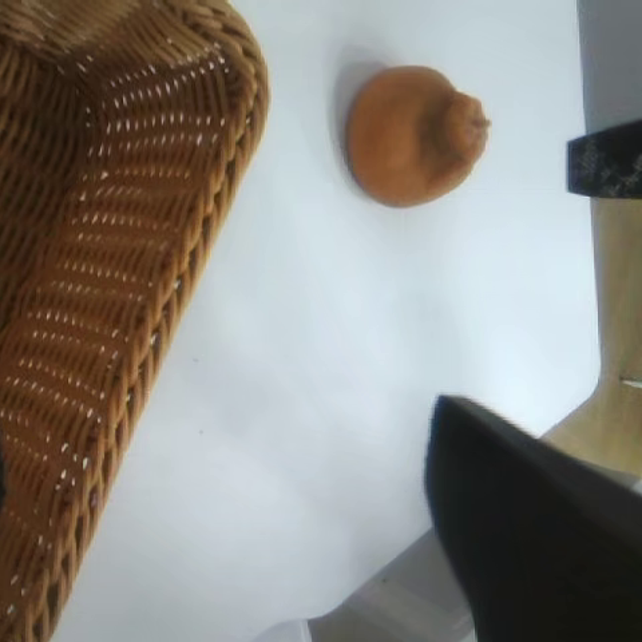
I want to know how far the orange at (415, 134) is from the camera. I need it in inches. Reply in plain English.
The orange at (415, 134) is at a depth of 15.7 in.
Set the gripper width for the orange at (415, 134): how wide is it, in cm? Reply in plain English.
Edge to edge, the orange at (415, 134) spans 8.2 cm.
